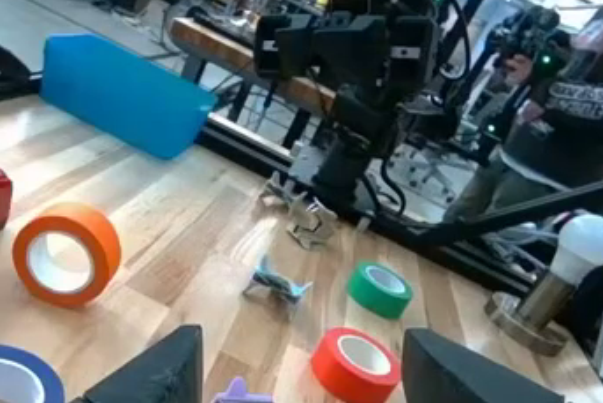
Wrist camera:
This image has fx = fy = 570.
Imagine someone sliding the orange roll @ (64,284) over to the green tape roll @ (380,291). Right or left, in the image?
right
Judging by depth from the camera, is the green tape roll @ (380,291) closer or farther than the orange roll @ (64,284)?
farther
